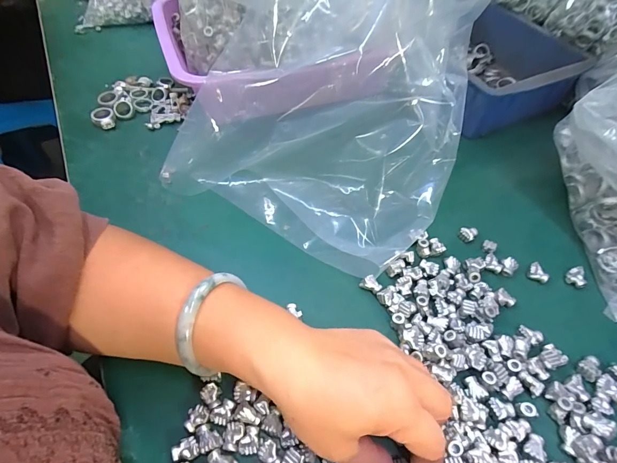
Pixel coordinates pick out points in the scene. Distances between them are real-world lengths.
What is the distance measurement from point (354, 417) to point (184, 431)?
12.7 cm

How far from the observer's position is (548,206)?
383 mm

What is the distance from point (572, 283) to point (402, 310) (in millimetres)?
168

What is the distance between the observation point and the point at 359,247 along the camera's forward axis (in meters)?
0.342

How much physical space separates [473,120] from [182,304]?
1.275 ft

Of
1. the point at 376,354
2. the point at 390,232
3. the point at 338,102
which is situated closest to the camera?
the point at 376,354

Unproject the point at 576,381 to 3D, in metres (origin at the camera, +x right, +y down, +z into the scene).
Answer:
(0.202, 0.113, 0.267)

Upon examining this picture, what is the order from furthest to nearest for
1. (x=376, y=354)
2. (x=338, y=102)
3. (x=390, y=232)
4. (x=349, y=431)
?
(x=390, y=232)
(x=338, y=102)
(x=376, y=354)
(x=349, y=431)

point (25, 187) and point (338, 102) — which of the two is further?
point (338, 102)

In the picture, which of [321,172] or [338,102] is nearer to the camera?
[338,102]

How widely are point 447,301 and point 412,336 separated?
0.051m

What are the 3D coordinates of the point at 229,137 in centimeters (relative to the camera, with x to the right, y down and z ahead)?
(-8.0, -9.5, 35.8)

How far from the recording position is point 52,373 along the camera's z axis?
0.587 feet

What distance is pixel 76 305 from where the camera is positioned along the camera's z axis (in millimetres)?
227

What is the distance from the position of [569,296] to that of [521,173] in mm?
160

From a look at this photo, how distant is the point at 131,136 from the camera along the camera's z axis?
1.393 ft

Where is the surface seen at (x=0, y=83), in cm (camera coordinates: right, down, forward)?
(-72.2, -34.8, 83.1)

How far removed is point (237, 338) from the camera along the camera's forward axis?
21.2 centimetres

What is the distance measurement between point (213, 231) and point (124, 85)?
10.84 inches

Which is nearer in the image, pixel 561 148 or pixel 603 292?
pixel 603 292

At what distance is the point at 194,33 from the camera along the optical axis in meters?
0.373

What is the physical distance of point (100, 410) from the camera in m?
0.194

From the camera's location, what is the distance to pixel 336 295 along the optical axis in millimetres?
321
